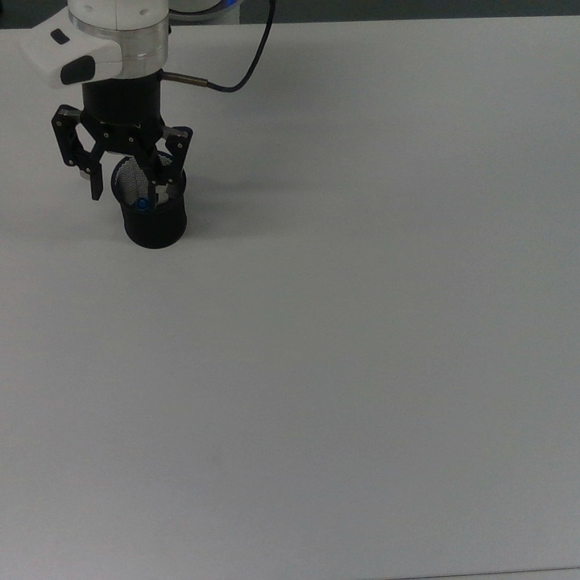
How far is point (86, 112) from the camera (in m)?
0.712
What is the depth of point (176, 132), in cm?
72.3
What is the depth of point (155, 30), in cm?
62.3
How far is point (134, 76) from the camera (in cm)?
67.2
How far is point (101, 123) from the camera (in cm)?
71.7
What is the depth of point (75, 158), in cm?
75.4
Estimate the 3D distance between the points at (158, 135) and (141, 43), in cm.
11.4
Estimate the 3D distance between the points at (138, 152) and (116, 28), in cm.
14.8
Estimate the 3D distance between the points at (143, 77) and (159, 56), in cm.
2.8
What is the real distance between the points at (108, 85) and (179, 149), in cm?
10.1
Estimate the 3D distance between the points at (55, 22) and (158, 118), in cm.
13.0
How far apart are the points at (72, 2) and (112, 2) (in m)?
0.043
